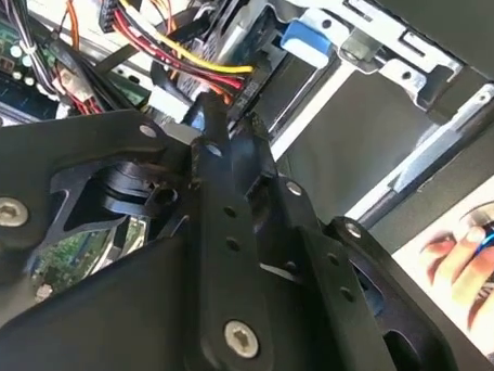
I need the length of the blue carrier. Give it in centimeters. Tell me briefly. Somewhere around 2 centimetres.
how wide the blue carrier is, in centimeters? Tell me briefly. Just about 1 centimetre.
